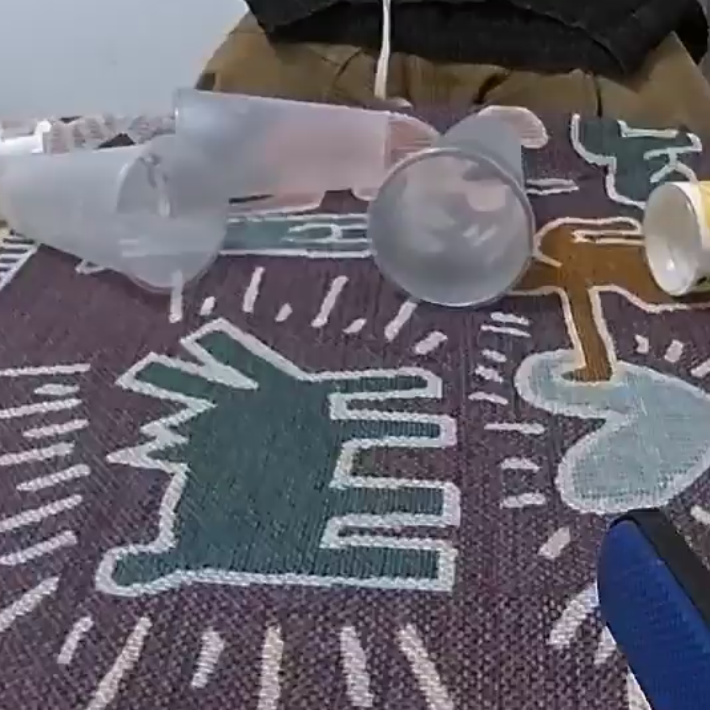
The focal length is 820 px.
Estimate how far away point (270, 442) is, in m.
0.34
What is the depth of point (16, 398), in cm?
38.5
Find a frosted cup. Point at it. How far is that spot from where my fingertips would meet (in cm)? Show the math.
Where the fingertips would meet: pixel (285, 517), depth ≈ 12.9 cm
Frosted cup: pixel (447, 213), depth ≈ 41.7 cm
Forward = object depth - fingertip depth = 41.7 - 12.9 = 28.8 cm
Right of the fingertips ≈ 8.6 cm
Down from the fingertips ≈ -7.7 cm
Distance = √(forward² + right² + down²) = √(28.8² + 8.6² + (-7.7)²) = 31.0 cm
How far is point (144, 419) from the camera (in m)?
0.36
